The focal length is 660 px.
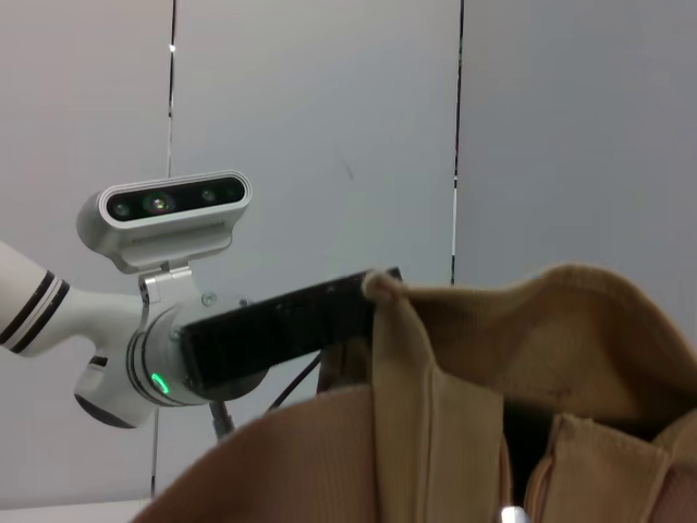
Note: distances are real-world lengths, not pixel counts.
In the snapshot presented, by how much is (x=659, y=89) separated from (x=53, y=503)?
2.613 feet

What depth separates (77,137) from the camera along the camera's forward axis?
0.77m

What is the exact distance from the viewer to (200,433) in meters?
0.84

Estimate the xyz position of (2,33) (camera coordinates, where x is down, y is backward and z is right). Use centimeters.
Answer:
(-25.6, -74.0, -39.4)

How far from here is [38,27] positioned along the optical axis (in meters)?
0.75

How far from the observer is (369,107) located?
905 mm

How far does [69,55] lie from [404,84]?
428 mm

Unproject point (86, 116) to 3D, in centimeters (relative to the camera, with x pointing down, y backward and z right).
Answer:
(-17.1, -77.3, -31.3)

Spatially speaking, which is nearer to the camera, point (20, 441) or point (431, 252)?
point (20, 441)

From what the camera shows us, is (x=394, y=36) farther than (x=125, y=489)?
Yes

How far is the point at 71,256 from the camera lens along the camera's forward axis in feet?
2.52

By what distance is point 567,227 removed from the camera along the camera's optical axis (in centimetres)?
74.9

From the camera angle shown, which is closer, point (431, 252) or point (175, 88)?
point (175, 88)

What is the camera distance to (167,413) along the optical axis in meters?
0.82

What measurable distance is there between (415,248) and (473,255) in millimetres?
82

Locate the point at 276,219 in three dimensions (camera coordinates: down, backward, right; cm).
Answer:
(-5.7, -85.8, -10.4)

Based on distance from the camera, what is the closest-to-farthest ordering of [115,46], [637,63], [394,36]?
1. [637,63]
2. [115,46]
3. [394,36]

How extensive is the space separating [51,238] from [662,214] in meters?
0.65

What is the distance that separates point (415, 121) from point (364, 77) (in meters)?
0.09

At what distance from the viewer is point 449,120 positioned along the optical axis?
949mm

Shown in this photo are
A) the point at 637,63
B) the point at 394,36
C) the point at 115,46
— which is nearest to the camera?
the point at 637,63

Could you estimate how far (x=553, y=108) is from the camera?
0.78 meters

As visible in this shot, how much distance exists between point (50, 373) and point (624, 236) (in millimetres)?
648
